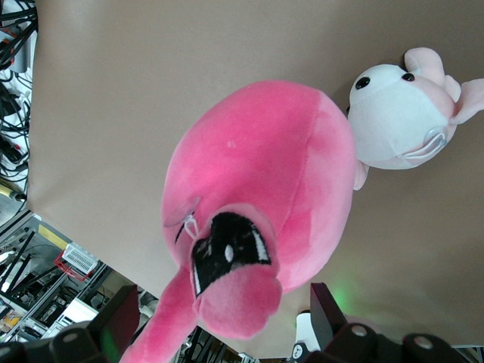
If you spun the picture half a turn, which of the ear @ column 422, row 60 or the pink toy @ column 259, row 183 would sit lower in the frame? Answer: The ear.
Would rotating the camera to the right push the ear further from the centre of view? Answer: No.
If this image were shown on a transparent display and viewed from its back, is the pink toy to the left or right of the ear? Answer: Right.
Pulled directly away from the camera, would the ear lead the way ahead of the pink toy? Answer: Yes.
